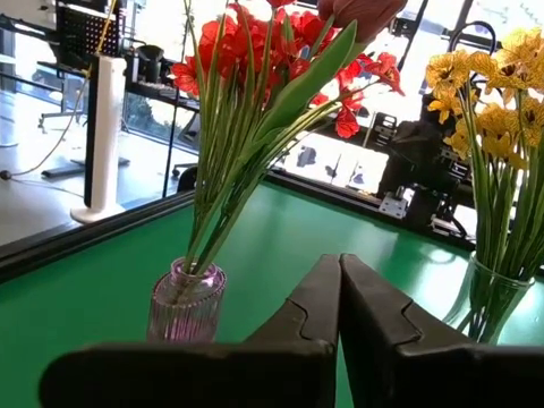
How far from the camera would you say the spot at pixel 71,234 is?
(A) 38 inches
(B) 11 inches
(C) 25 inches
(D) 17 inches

(D) 17 inches

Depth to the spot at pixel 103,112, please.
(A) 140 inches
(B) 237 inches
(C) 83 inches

(C) 83 inches

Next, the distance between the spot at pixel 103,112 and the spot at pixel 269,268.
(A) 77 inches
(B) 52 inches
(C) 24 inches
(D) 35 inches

(A) 77 inches

